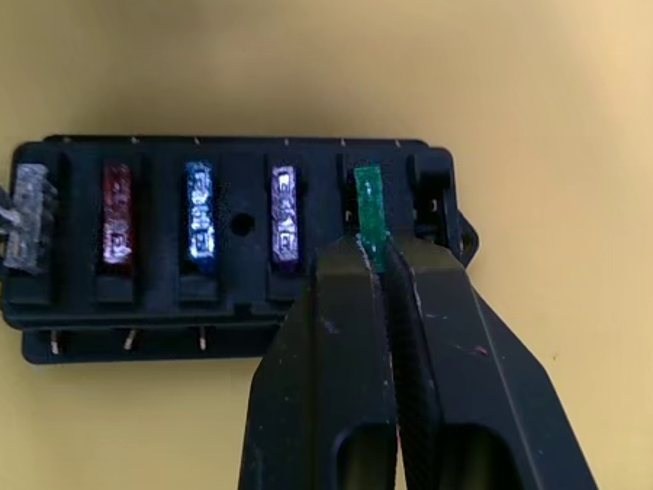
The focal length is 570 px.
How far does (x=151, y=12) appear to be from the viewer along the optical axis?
0.467 ft

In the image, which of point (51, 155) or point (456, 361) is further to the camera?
point (51, 155)

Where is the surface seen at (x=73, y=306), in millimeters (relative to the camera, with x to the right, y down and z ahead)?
(-48, 12, 109)

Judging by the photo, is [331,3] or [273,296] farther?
[331,3]

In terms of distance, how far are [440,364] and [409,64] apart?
0.354ft

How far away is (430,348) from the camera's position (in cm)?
6.6

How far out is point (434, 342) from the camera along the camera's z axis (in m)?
0.067

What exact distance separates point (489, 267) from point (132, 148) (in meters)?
0.090

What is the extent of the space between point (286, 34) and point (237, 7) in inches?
0.58

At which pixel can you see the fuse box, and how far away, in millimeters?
[230,242], 116 millimeters

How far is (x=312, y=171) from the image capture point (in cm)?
12.1

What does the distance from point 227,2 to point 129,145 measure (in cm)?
5.5

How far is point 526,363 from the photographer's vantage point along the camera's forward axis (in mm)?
68

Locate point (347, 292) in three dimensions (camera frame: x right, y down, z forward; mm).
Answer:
(3, 6, 74)

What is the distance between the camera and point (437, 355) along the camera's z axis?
0.214 ft

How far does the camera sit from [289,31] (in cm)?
14.8

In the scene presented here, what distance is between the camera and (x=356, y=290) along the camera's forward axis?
7.5 cm
